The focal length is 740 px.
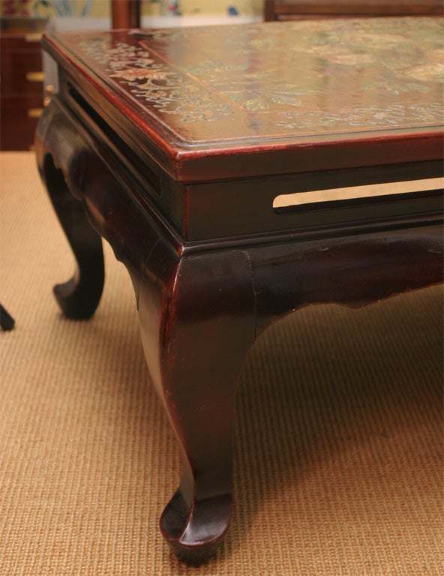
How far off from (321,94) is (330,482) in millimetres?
552

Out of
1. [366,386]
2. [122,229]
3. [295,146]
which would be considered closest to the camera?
[295,146]

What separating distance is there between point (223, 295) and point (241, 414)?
499 millimetres

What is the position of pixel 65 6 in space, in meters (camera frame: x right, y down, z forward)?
(-0.56, -1.01, 2.66)

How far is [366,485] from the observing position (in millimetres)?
1083

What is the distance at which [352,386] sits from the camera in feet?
4.35

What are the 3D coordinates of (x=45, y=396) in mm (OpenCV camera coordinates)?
(-305, 187, 1281)

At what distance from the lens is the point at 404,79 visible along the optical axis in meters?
1.10

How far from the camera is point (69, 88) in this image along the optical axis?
4.13 ft

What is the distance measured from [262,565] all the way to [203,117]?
56cm

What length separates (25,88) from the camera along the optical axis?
2.54 m

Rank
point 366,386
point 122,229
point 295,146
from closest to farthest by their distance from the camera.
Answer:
point 295,146
point 122,229
point 366,386

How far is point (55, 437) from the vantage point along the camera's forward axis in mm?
1178

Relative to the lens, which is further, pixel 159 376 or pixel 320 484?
pixel 320 484

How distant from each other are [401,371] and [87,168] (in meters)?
0.69

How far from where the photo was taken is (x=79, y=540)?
3.19 feet

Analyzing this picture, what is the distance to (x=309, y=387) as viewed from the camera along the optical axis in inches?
51.9

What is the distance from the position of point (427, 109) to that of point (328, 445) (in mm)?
538

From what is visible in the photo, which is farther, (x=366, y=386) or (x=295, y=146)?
(x=366, y=386)

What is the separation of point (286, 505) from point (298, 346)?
45cm

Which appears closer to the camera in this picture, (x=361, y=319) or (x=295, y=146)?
(x=295, y=146)

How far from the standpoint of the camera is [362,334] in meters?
1.50

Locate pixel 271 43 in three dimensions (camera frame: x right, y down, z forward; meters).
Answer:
(0.09, -0.46, 1.38)
